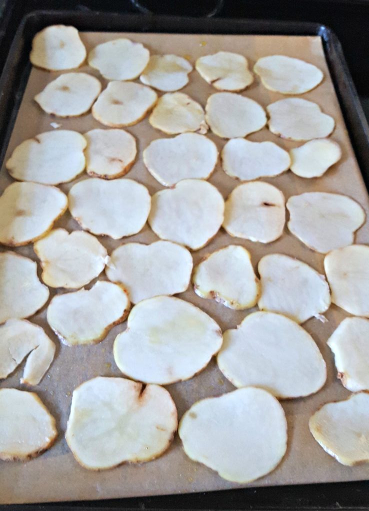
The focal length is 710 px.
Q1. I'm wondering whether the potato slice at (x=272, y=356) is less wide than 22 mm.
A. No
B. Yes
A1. A

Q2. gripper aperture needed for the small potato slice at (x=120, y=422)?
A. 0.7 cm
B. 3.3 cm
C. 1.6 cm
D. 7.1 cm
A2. D

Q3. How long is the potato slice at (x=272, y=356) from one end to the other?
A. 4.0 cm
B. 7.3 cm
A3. B

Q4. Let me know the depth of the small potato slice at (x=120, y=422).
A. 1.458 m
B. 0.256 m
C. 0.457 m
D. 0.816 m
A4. C

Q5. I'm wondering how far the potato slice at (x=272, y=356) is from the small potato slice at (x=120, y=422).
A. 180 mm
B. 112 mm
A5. B

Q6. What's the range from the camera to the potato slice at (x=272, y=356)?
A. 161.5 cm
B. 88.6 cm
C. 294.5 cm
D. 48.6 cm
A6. D

